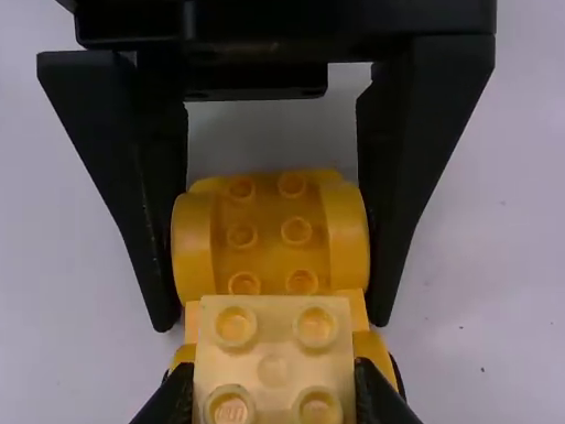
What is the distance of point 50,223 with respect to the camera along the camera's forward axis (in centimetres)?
15.7

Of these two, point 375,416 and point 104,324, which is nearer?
point 375,416

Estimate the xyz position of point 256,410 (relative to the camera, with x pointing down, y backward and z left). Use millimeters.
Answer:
(37, -80, 5)

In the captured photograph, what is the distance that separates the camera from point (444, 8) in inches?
3.49

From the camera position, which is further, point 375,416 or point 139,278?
point 139,278

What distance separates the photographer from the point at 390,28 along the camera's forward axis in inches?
3.55

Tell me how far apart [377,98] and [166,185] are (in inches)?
2.47

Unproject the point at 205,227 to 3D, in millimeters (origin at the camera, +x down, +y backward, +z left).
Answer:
(4, -111, 20)

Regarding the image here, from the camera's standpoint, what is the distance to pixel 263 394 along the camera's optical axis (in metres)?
0.082

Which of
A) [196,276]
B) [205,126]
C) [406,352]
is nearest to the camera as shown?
[196,276]

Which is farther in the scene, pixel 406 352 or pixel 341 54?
pixel 406 352

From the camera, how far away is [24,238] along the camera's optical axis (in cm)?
15.4

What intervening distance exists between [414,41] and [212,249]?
0.218 feet

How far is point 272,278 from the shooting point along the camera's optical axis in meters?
0.112

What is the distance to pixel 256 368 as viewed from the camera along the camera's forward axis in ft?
0.277

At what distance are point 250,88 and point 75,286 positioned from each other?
8.9 cm

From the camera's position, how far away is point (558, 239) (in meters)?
0.152

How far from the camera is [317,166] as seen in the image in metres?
0.168

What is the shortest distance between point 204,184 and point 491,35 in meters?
0.080

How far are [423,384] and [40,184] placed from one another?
15.5 cm

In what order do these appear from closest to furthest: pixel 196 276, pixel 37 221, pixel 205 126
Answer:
pixel 196 276
pixel 37 221
pixel 205 126

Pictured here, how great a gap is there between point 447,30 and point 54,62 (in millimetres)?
82

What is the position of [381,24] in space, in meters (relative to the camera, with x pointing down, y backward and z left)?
(-0.038, -0.090, -0.020)
